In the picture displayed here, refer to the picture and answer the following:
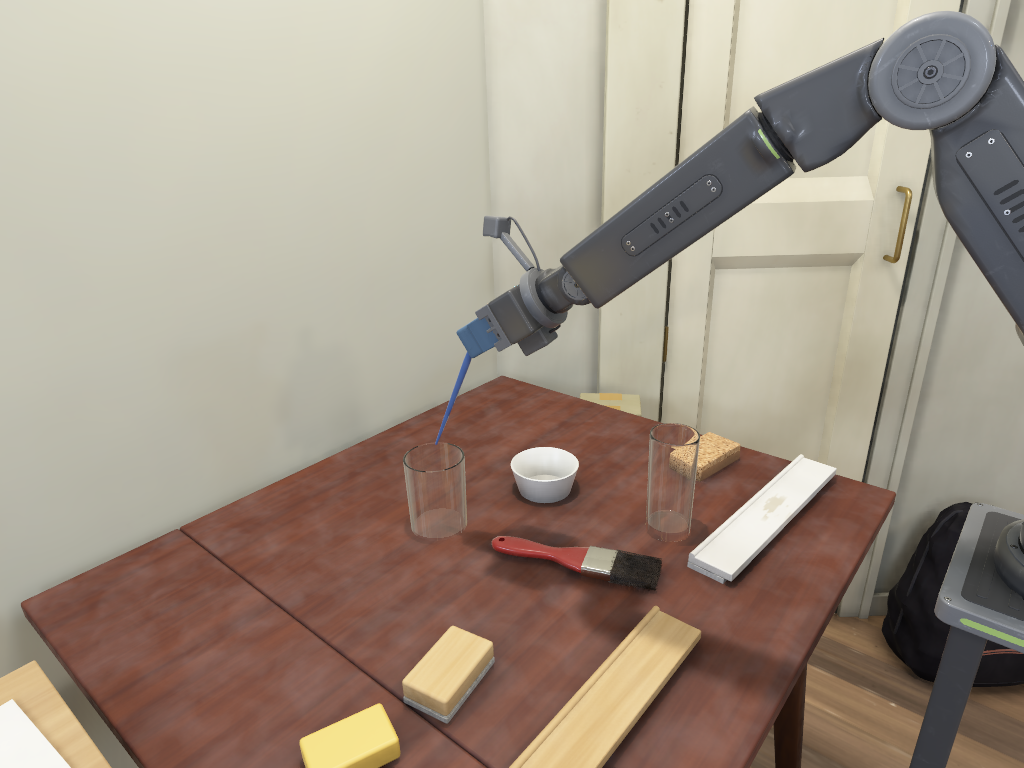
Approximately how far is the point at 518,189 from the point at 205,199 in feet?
2.086

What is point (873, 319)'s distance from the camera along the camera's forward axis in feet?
4.812

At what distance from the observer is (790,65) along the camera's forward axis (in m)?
1.284

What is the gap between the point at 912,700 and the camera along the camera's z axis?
1.541m

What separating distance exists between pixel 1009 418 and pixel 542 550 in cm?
133.6

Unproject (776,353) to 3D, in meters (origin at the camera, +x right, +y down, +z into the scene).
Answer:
(0.599, -0.069, 1.515)

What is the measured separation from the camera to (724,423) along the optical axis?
5.196 feet

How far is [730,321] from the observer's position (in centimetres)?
148.5

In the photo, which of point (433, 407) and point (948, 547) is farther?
point (948, 547)

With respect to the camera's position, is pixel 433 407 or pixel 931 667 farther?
pixel 931 667

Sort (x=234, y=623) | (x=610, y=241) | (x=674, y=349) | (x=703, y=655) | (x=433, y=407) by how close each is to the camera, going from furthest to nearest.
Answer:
(x=674, y=349)
(x=433, y=407)
(x=234, y=623)
(x=703, y=655)
(x=610, y=241)

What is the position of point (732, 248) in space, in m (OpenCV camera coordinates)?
(0.463, -0.285, 1.405)

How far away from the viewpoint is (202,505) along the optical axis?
103.8 cm

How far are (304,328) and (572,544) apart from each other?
0.561 meters

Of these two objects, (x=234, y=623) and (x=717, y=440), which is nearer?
(x=234, y=623)

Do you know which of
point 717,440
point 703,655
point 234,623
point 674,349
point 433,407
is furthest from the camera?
point 674,349

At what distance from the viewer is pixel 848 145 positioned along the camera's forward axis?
509 millimetres

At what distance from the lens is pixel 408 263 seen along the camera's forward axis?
1.246m

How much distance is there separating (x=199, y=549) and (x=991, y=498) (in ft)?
5.849

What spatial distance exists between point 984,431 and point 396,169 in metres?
1.471

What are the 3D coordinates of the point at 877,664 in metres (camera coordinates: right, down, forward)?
(0.896, 0.687, 1.640)

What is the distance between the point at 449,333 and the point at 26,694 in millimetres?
907

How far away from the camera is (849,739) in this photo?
1.453m
